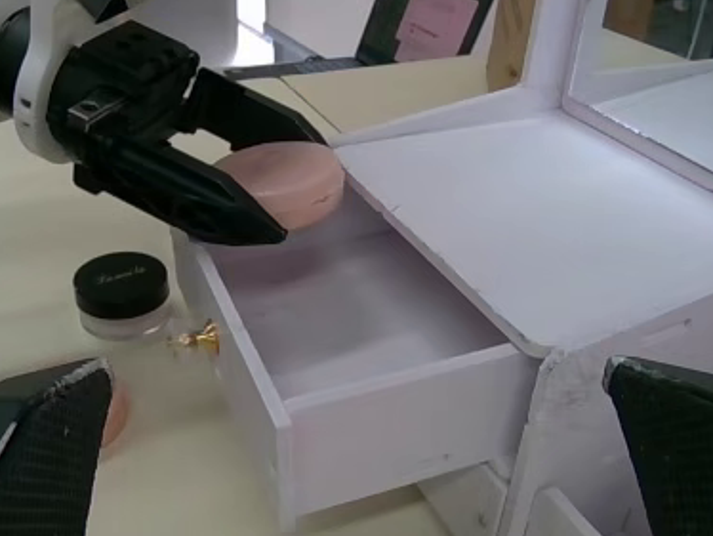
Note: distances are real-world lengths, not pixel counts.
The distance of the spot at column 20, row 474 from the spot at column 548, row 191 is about 0.270m.
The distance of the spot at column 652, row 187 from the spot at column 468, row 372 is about 0.131m.
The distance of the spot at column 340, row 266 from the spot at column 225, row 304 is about 0.106m.
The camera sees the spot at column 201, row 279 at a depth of 0.274m.
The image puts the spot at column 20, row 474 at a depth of 0.068m.
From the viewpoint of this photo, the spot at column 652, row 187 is 0.311m away.
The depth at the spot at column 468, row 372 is 0.234m.
